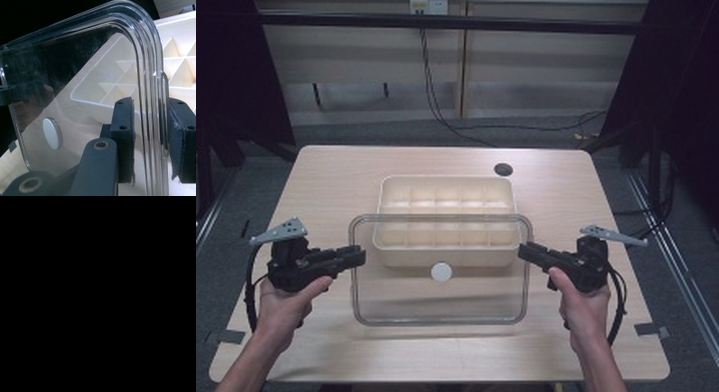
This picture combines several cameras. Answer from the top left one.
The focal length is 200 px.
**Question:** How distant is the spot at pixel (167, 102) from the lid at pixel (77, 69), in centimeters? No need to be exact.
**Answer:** approx. 12 centimeters

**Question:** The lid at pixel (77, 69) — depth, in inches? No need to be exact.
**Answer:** approx. 7 inches

